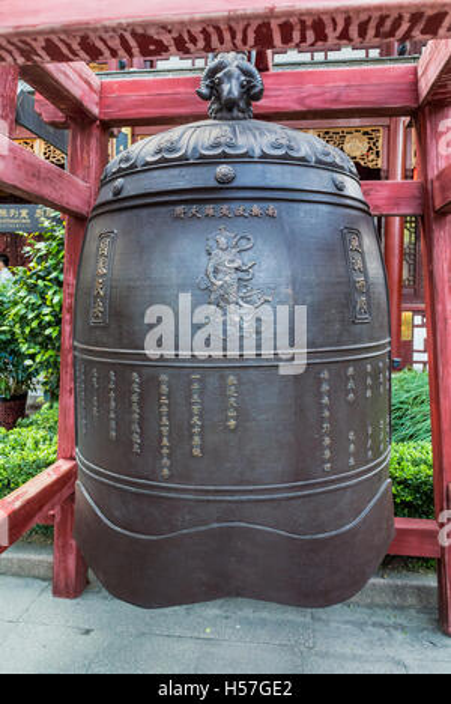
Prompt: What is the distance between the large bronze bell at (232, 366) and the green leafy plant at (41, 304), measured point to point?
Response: 3.38m

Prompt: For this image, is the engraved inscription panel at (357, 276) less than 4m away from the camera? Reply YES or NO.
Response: YES

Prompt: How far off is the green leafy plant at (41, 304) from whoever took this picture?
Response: 4.97m

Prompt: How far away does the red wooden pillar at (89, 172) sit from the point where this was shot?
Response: 3.18m

